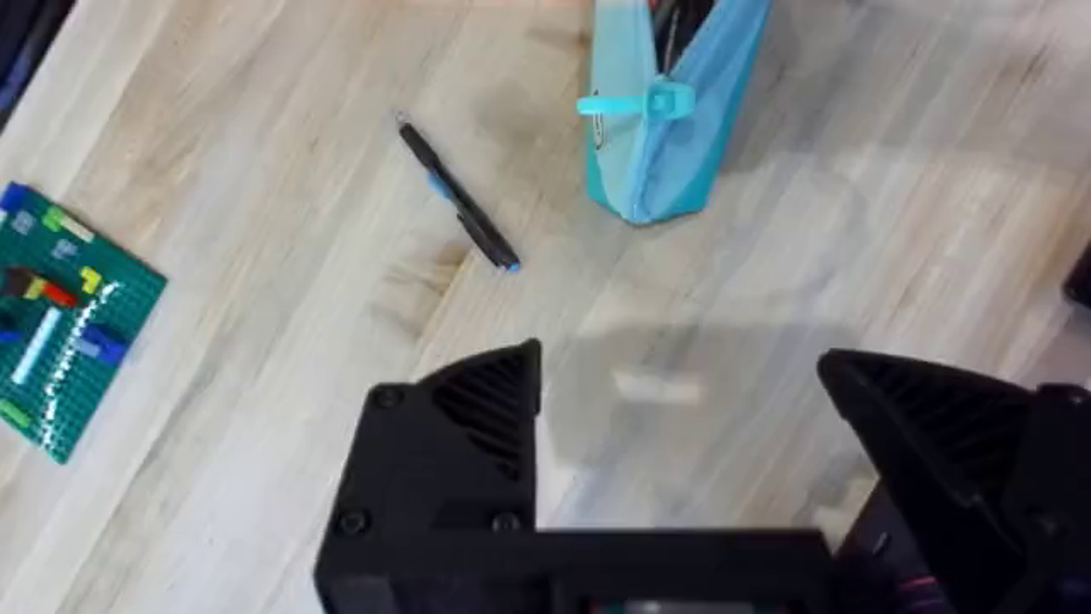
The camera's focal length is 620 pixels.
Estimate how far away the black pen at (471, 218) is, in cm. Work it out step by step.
True span ≈ 13.3 cm
Edges: (398, 125), (512, 270)
Span in the image = √((512 - 398)² + (270 - 125)²) = 184 px
Distance from the camera = focal length × true span / span in the image = 620 × 13.3 / 184 = 44.8 cm
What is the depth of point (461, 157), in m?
0.433
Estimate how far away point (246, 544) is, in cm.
43.6
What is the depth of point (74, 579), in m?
0.461
